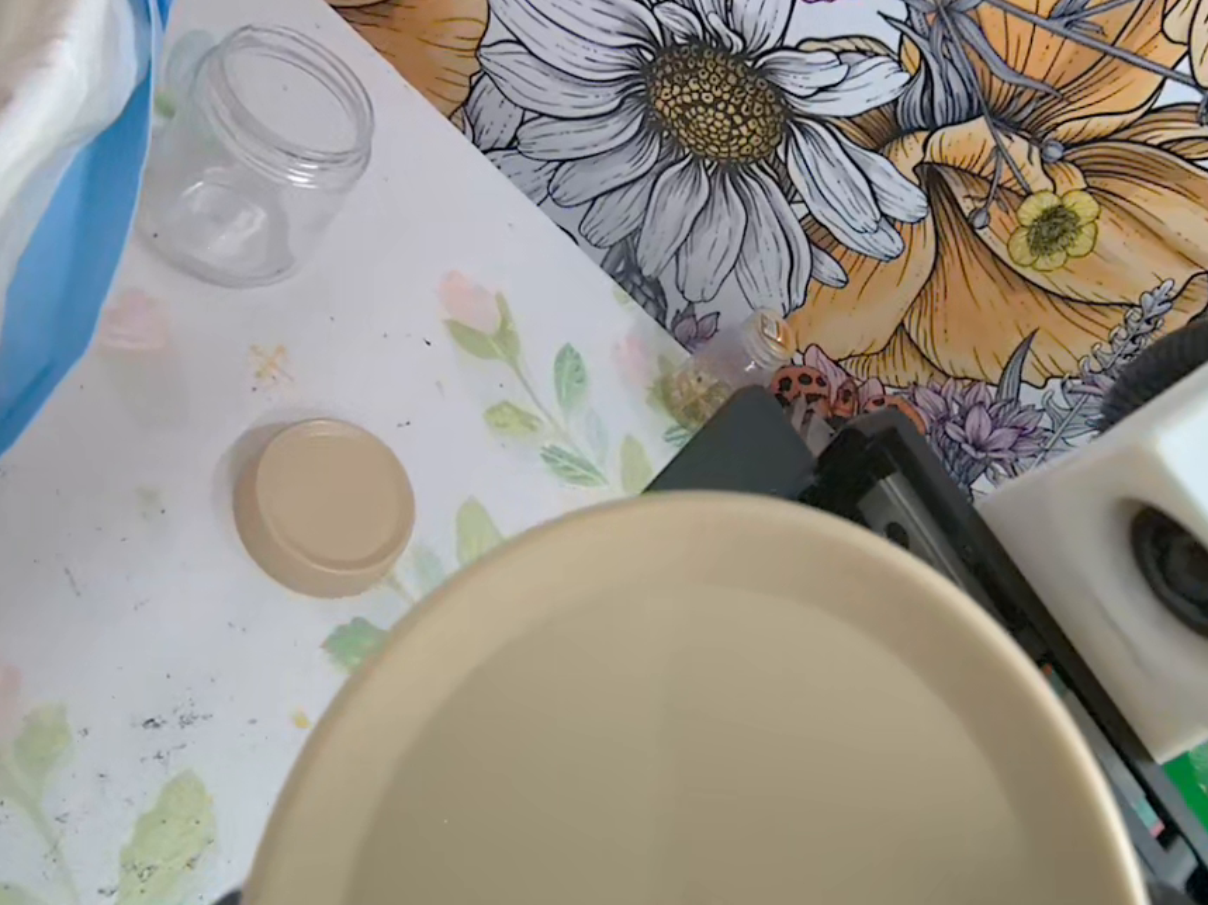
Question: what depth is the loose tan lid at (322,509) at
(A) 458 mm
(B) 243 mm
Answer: (A) 458 mm

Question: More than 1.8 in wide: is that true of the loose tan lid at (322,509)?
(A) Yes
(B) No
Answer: (A) Yes

